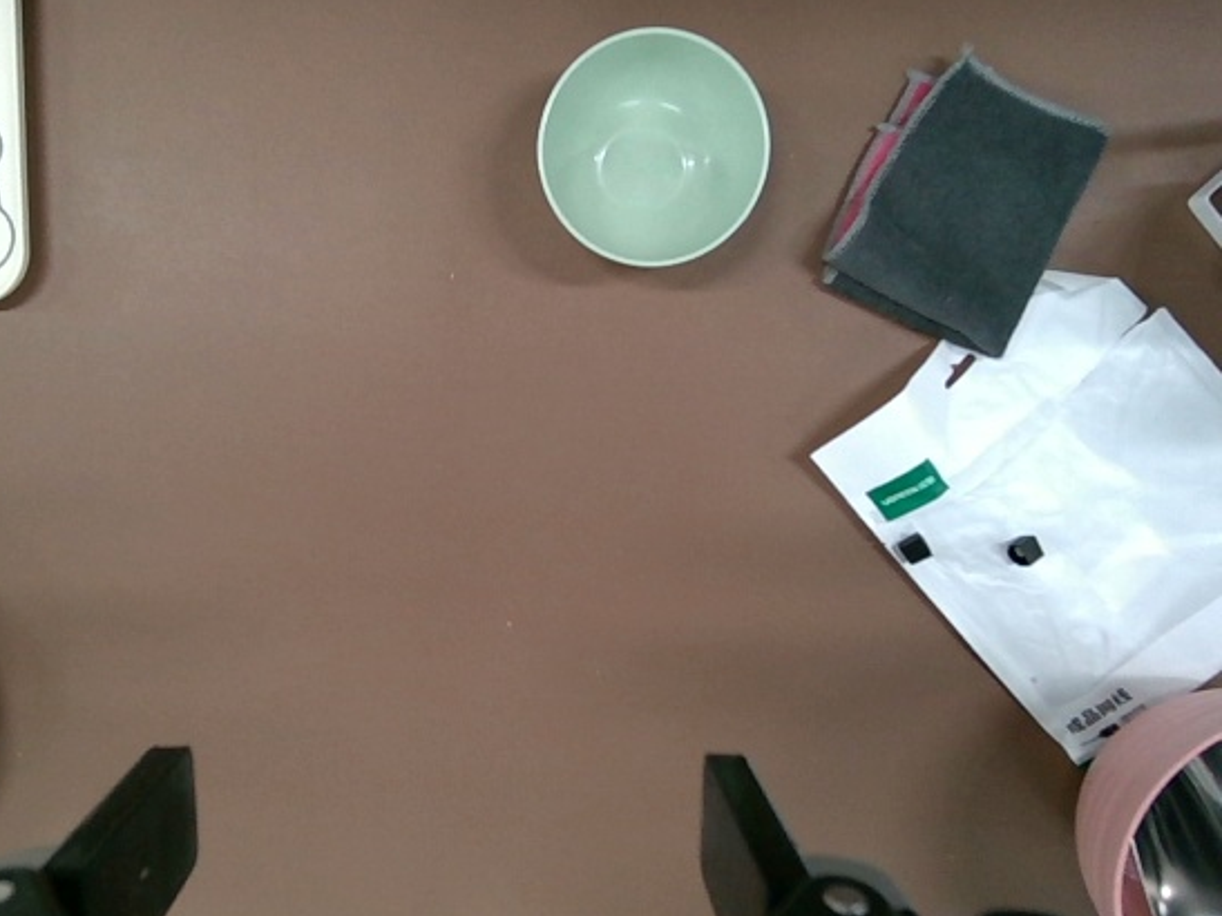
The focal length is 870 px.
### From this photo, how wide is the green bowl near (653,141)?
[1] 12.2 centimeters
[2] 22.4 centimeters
[1]

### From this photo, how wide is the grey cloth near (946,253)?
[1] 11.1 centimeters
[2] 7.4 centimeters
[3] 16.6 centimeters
[1]

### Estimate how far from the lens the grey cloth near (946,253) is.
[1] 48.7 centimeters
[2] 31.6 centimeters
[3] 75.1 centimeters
[1]

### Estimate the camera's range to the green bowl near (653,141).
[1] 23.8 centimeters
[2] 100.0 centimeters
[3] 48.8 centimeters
[3]

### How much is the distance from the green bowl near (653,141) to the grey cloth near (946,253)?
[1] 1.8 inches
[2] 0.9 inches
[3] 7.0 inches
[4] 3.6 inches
[3]

